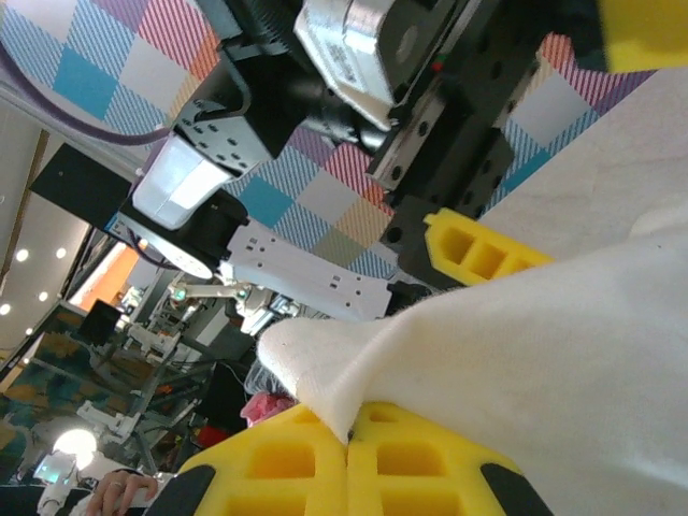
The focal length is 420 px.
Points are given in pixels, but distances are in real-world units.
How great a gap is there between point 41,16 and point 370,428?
76.5 centimetres

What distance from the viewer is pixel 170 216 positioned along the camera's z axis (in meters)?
0.42

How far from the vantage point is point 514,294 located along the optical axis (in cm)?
8.9

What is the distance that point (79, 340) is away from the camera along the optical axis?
119.84 inches

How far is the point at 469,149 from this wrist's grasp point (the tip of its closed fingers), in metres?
0.12

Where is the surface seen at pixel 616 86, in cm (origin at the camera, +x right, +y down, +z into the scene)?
(40.7, -25.4, 61.3)

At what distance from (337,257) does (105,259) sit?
369.8 centimetres

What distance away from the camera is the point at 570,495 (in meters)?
0.09

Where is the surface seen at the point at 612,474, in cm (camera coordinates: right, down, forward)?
(5.9, 4.6, 9.0)

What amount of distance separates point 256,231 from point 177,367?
2.95 metres

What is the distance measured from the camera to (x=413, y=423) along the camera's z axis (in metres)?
0.08

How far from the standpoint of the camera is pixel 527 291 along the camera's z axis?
0.295 feet

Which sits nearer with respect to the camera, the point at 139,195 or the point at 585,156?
the point at 139,195

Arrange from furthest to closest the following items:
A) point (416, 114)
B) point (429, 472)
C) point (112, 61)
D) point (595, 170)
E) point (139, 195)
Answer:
point (112, 61) → point (595, 170) → point (139, 195) → point (416, 114) → point (429, 472)

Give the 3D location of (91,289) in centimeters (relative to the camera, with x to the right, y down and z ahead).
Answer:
(-225.9, 27.6, 383.3)

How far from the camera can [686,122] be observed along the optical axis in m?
0.47

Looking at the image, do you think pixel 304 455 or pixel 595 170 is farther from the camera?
pixel 595 170

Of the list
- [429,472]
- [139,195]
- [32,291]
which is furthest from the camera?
[32,291]

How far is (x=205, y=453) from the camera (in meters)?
0.07

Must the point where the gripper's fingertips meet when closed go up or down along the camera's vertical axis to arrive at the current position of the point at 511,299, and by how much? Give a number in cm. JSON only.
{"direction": "up", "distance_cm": 2.7}

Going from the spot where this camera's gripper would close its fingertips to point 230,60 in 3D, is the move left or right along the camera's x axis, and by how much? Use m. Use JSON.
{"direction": "left", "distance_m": 0.058}

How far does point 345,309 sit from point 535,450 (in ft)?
1.28

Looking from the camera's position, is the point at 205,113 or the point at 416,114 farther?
the point at 205,113

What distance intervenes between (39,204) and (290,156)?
424.1 cm

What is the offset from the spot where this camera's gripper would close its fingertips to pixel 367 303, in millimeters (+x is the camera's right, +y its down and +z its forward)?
(30, 15, 386)

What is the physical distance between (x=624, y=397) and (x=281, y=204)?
0.73 metres

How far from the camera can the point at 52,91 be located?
25.97 inches
